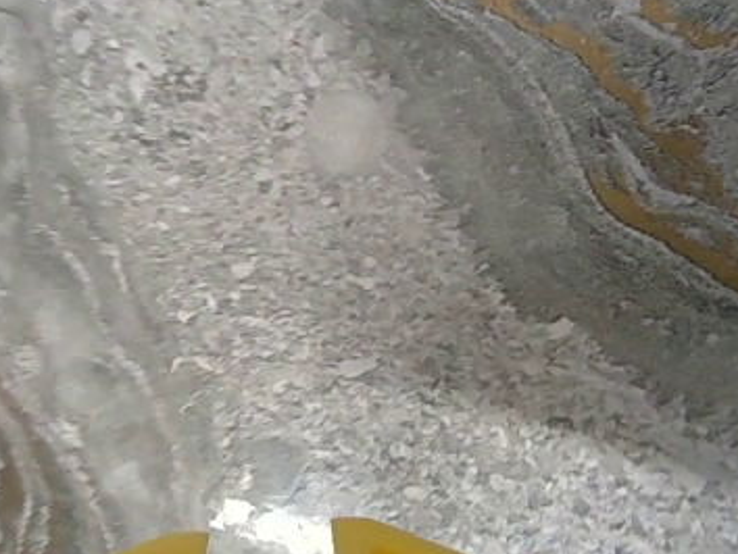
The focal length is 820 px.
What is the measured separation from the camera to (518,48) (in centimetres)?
10.7

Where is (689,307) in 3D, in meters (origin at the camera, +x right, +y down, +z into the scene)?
(0.039, 0.004, 0.107)

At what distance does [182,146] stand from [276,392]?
0.135 feet

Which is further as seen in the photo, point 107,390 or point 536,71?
point 107,390

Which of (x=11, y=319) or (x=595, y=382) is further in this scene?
(x=11, y=319)

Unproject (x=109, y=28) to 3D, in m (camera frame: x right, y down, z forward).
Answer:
(-0.041, -0.040, 0.125)

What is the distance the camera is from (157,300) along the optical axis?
0.13 metres

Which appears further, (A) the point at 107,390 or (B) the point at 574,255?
(A) the point at 107,390

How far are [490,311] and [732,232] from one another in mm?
31

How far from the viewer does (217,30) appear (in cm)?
11.9

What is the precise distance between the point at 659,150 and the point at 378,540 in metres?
0.06

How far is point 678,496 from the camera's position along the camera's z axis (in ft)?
0.37

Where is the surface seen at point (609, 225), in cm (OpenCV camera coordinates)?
(3.0, -0.7, 10.8)

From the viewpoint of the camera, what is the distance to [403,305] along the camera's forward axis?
0.12 meters

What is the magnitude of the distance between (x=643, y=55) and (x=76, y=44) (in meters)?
0.09

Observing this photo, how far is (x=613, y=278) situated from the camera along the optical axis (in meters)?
0.11

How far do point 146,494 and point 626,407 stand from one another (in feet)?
0.26

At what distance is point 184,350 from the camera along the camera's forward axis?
0.13 m

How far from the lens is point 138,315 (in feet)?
0.44

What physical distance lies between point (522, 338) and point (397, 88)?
38 millimetres

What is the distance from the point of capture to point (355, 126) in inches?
4.55
